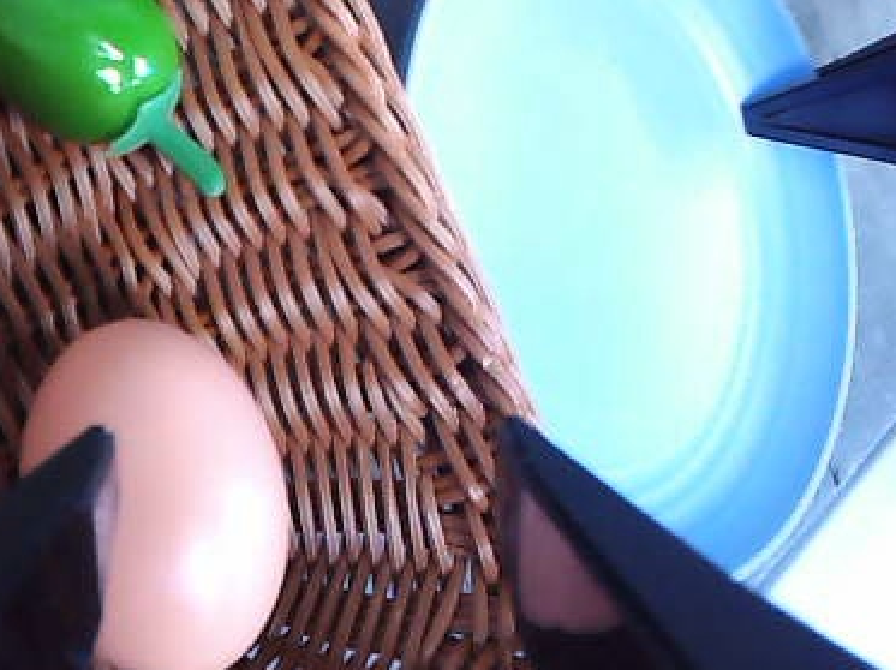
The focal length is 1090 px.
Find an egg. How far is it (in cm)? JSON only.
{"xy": [198, 548], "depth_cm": 17.3}
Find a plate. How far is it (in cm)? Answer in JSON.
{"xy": [666, 255], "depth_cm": 35.0}
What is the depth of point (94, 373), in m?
0.185
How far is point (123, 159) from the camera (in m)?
0.223
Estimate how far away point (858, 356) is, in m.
0.406
